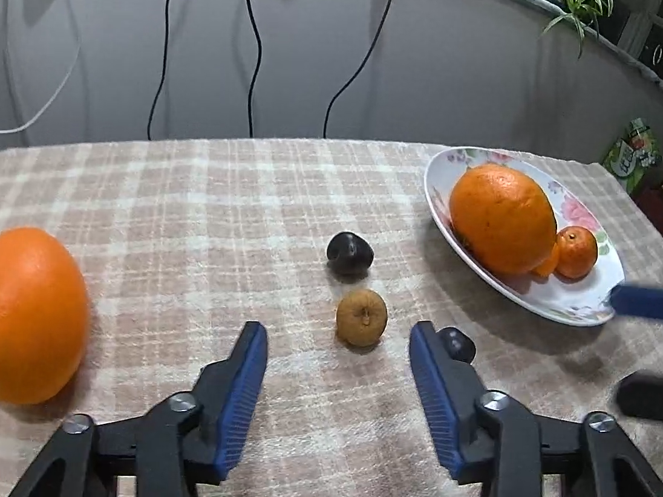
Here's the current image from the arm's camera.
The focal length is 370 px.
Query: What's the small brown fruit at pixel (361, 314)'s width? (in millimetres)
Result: 24
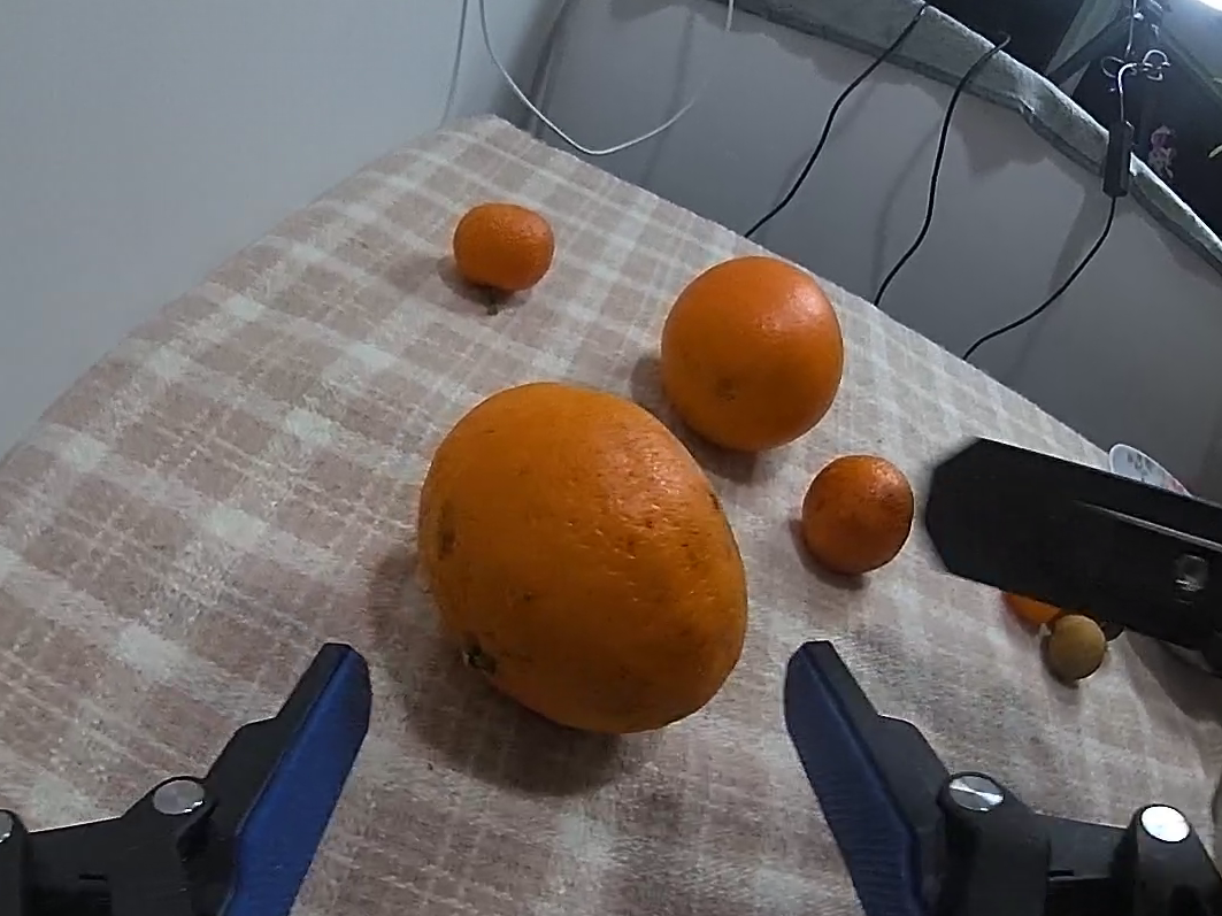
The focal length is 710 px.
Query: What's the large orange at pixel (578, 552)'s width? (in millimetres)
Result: 53
